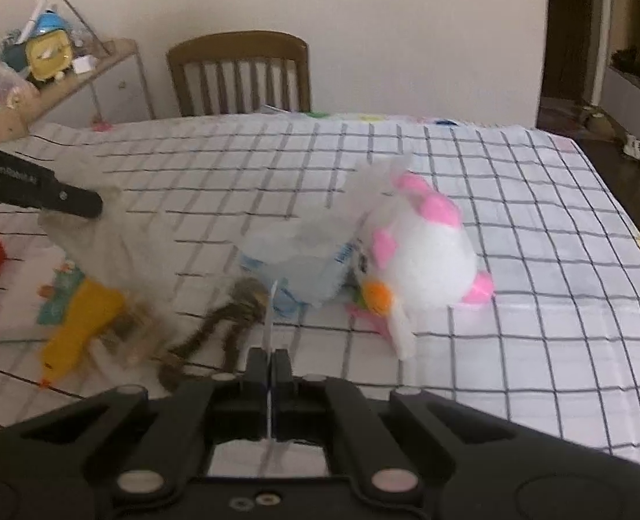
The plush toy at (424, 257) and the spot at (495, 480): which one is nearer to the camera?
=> the spot at (495, 480)
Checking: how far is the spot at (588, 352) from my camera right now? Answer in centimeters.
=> 28.4cm
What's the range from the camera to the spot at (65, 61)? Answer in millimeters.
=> 995mm
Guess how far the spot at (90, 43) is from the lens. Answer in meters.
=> 1.071m
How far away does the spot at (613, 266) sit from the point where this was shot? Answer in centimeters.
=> 35.4cm
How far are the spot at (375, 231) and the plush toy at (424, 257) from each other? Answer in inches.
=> 1.6in
